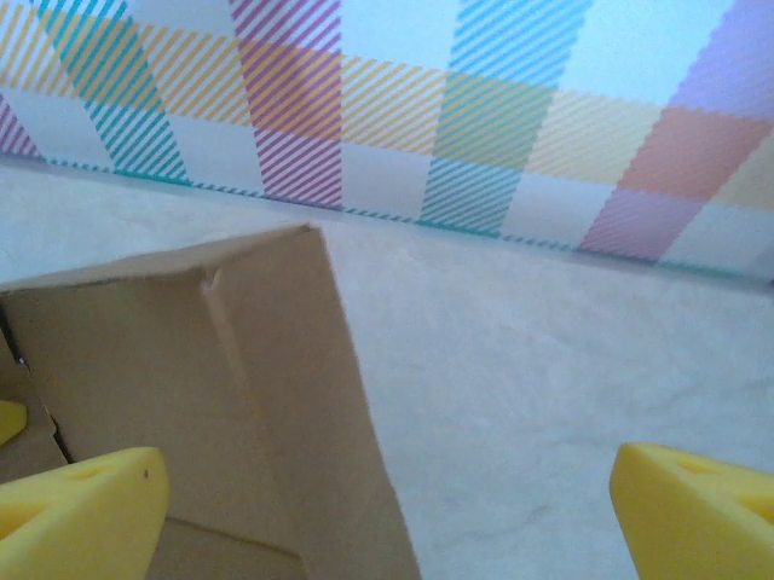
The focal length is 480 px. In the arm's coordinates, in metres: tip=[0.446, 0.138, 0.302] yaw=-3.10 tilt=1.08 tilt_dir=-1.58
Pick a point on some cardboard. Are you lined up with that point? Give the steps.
Cardboard: at (254, 375)
Where the gripper would land, going straight down: (363, 541)
Gap right in the image ≈ -0.036 m
Gap up in the image ≈ 0.034 m
Image right, in the arm's axes = (cos(yaw), sin(yaw)) = (cos(-3.10), sin(-3.10)) = (-0.999, -0.042)
Image up, in the arm's axes = (-sin(yaw), cos(yaw)) = (0.042, -0.999)
Move = gap right · image right + gap up · image up = -0.036 · (-0.999, -0.042) + 0.034 · (0.042, -0.999) = (0.037, -0.032) m
New position = tip + move = (0.446, 0.138) + (0.037, -0.032) = (0.483, 0.106) m
Length of the move = √(0.037² + (-0.032)²) = 0.049 m
Lined up (within 0.02 m)? 0.049 ≥ 0.02, so no
